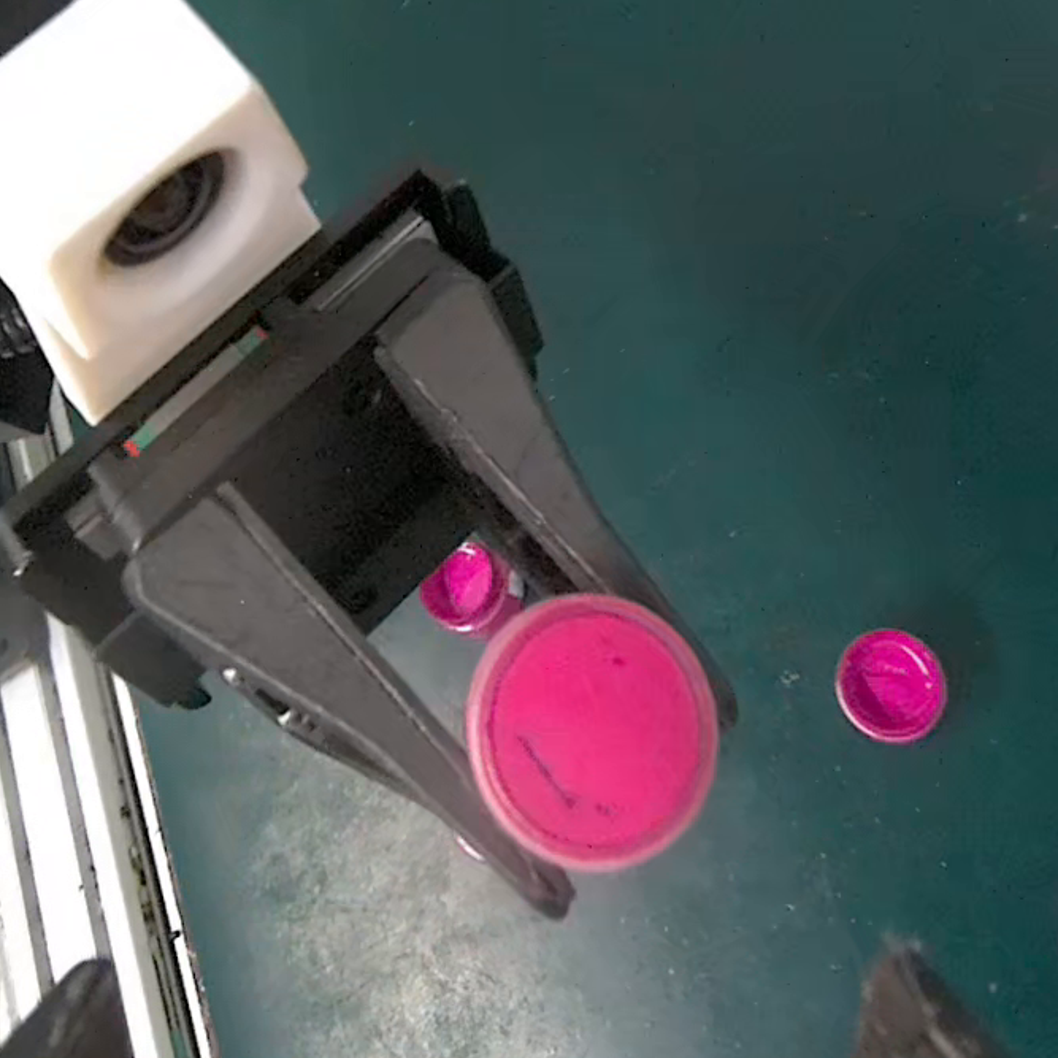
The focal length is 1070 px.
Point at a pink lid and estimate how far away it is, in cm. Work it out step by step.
Location: (594, 708)
Edge pixels: (467, 732), (717, 732)
Apparent size = 717 - 467 = 250 px
Physical size ≈ 3.3 cm
Distance from the camera = focal length · physical size / apparent size = 1070 · 3.3 / 250 = 14.1 cm
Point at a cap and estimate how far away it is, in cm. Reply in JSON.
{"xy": [890, 682], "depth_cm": 35.2}
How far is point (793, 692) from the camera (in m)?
0.375
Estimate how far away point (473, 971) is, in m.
0.383
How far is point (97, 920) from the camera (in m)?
0.440
